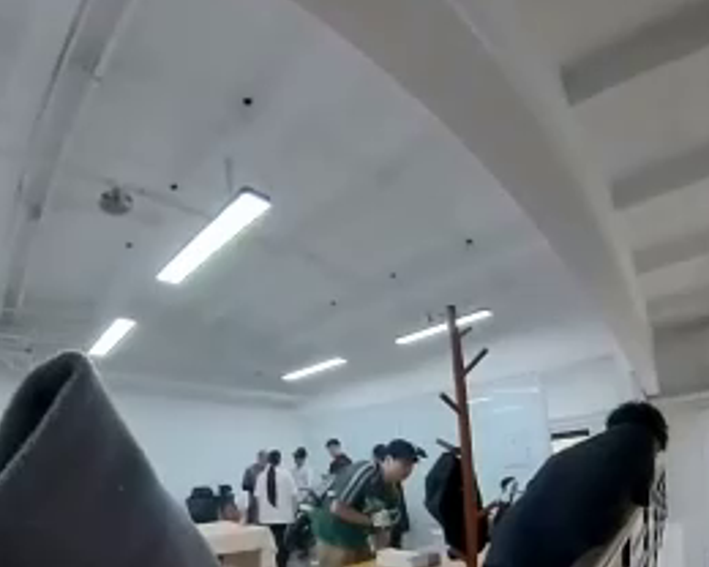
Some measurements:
- relative depth the spot at column 83, row 126 wrt the spot at column 102, row 50: 1.8 ft
- the spot at column 271, row 61 depth: 8.1 ft
- the spot at column 415, row 246 depth value: 15.3 ft
